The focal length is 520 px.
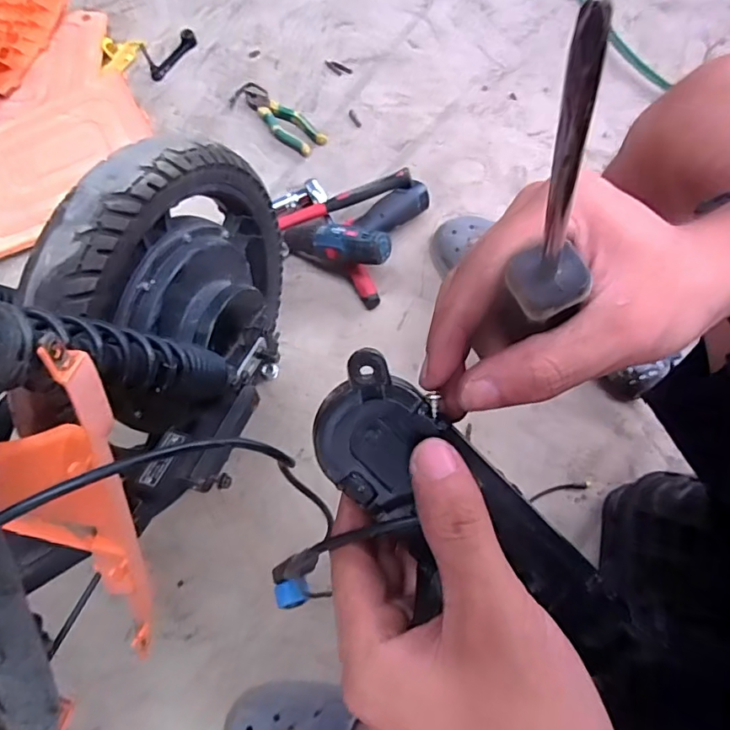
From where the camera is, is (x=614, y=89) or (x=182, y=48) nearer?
(x=614, y=89)

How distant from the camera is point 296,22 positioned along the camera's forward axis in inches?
40.72

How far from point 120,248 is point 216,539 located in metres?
0.412

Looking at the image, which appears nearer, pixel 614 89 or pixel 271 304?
pixel 271 304

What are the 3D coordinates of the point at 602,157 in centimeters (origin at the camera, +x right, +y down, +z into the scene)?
(39.3, -34.4, 85.6)

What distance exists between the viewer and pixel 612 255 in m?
0.177

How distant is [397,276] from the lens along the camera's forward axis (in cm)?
79.6

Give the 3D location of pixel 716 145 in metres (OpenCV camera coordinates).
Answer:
(0.210, -0.131, 0.308)

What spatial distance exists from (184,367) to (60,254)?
0.123 m

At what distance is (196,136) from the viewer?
93.7 centimetres

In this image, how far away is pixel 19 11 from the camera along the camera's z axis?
1011mm

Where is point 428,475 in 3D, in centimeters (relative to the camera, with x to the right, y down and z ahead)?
(2.1, 3.7, 17.4)

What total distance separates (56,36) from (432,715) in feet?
4.235

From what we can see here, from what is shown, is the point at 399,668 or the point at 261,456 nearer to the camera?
the point at 399,668

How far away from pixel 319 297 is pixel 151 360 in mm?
459

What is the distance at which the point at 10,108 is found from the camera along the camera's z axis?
37.64 inches

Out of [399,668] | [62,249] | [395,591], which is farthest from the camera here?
[62,249]

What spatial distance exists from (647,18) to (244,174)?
2.962ft

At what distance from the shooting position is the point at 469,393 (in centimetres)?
17.7

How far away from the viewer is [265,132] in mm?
914

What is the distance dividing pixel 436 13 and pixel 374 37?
13.0cm

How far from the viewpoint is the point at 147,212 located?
0.418 meters

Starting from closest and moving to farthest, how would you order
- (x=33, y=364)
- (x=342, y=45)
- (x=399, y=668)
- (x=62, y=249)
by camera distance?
(x=399, y=668), (x=33, y=364), (x=62, y=249), (x=342, y=45)
